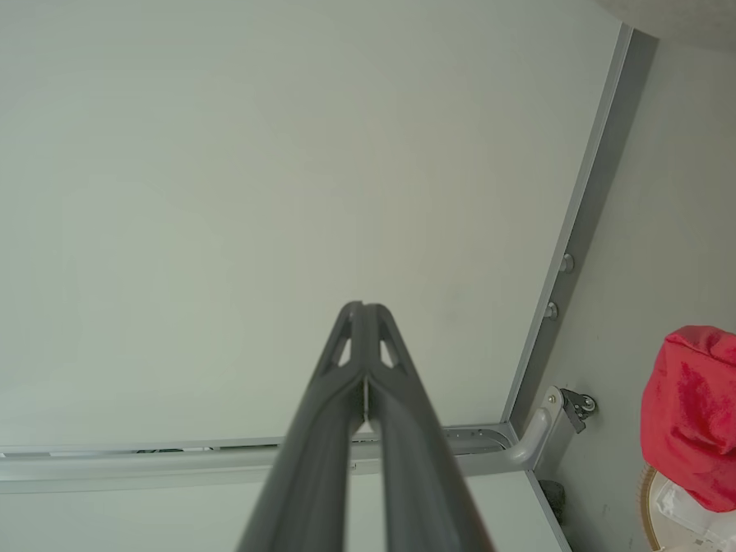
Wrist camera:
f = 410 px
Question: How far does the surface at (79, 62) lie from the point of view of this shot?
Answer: 48.4 centimetres

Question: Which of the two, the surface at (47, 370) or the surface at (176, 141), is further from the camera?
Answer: the surface at (47, 370)

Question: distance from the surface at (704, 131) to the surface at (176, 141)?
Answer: 70.4 centimetres

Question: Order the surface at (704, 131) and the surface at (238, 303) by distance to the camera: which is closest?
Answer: the surface at (704, 131)

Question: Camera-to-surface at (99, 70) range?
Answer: 49.3 centimetres

